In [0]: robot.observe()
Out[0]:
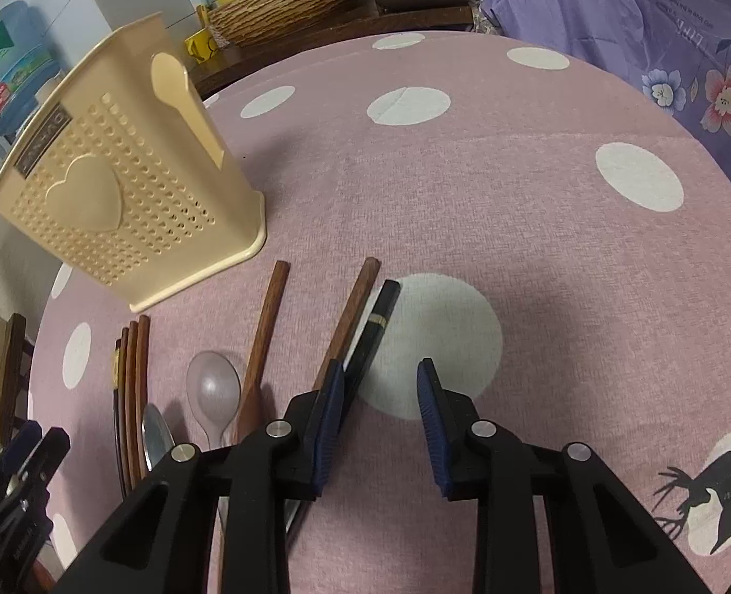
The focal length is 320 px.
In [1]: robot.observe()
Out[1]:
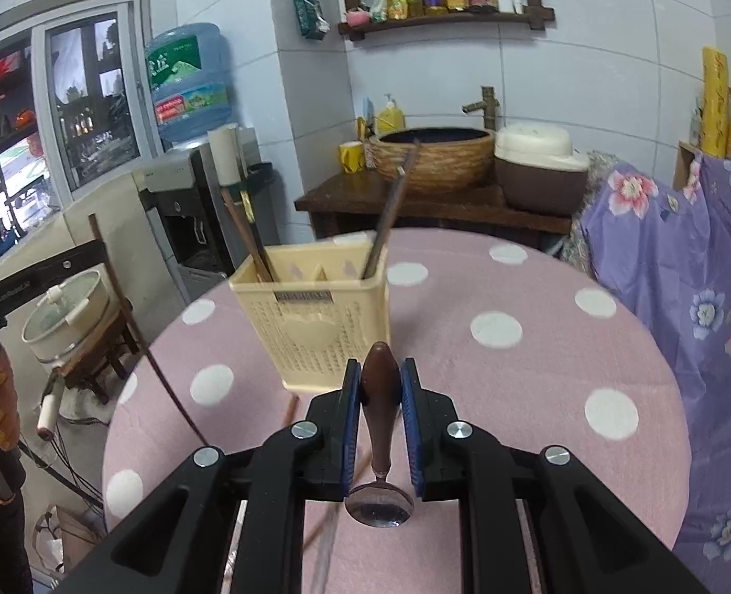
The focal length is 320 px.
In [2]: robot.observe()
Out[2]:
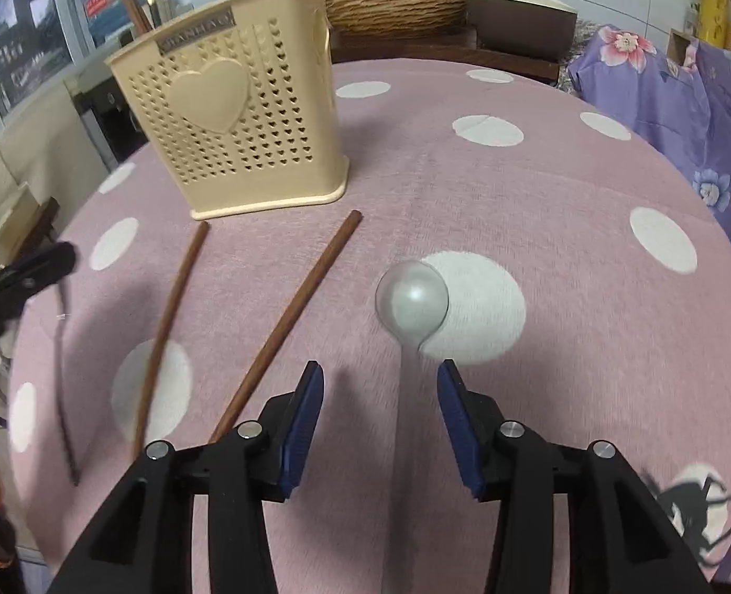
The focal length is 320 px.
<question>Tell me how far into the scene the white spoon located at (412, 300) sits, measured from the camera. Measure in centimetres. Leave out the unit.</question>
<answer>16.6</answer>
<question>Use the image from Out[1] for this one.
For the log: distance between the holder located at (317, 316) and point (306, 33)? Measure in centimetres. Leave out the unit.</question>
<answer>98.1</answer>
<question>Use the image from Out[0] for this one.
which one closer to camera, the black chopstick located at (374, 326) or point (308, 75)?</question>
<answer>black chopstick located at (374, 326)</answer>
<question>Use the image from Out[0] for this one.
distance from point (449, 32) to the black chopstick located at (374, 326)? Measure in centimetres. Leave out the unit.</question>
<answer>41.3</answer>
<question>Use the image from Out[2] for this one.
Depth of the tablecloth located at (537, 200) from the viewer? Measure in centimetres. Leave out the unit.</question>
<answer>19.9</answer>
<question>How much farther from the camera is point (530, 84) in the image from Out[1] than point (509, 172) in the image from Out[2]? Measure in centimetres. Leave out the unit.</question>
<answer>58.0</answer>
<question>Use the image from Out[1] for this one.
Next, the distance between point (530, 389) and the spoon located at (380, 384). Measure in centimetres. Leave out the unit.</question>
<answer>27.9</answer>
